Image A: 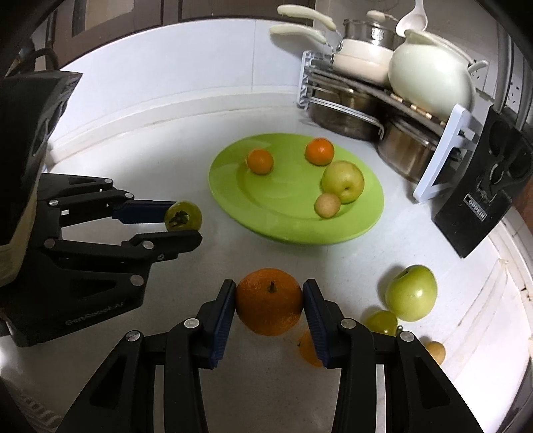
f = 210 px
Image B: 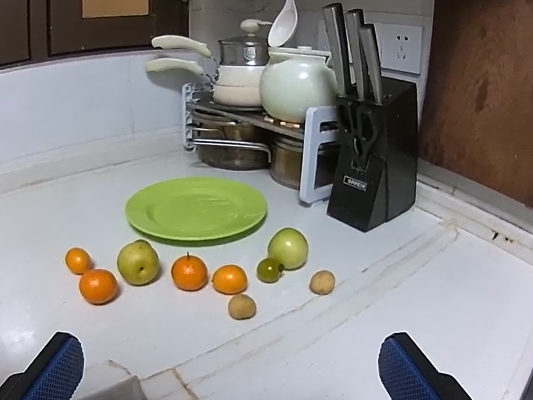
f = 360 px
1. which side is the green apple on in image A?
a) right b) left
a
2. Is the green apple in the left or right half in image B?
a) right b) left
b
